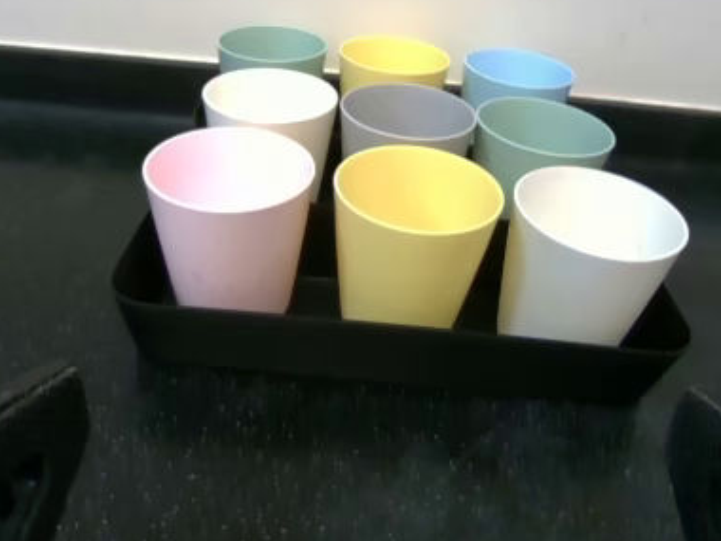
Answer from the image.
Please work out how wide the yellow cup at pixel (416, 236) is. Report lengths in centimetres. ~6.8 cm.
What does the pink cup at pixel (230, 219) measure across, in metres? ~0.067 m.
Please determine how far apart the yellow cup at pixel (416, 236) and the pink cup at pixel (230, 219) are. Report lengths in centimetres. ~7.7 cm.
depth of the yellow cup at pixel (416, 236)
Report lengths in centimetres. ~25.2 cm.
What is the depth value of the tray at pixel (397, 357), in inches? ~11.0 in.
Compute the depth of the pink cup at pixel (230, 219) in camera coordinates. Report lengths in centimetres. ~25.4 cm.
